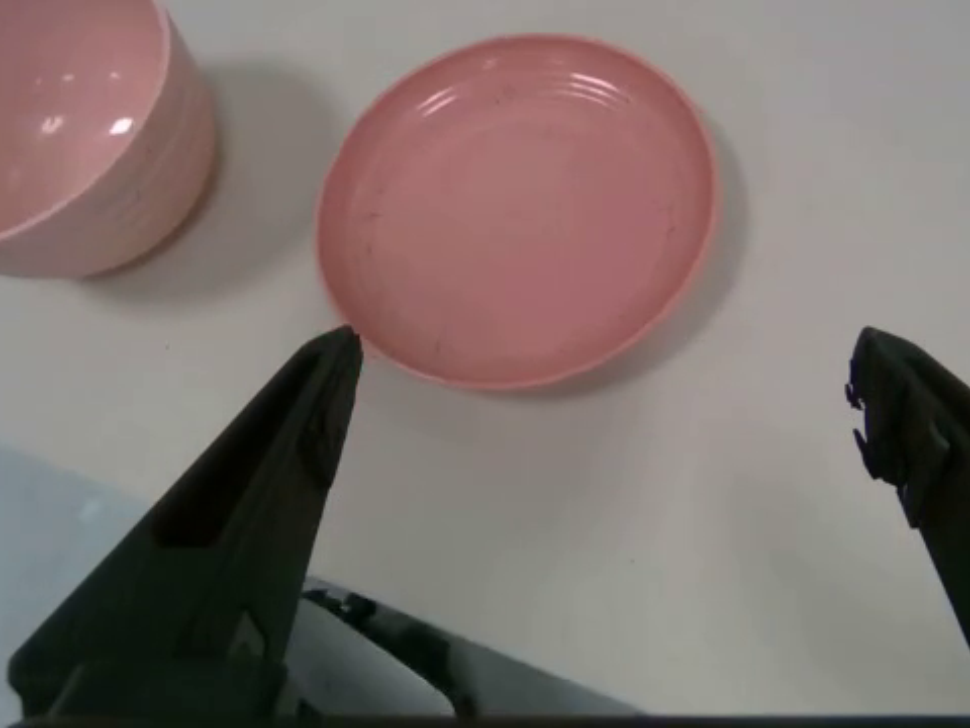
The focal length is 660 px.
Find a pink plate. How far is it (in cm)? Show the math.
Location: (516, 209)
Endpoints: (318, 212), (716, 212)
Span in pixels = 716 − 318 = 398 px
Actual span ≈ 16.9 cm
Distance from the camera = focal length × actual span / span in pixels = 660 × 16.9 / 398 = 28.0 cm
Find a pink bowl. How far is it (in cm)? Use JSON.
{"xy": [47, 124], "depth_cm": 32.3}
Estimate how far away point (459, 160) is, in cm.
30.0
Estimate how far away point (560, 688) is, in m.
0.219
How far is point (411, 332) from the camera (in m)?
0.275
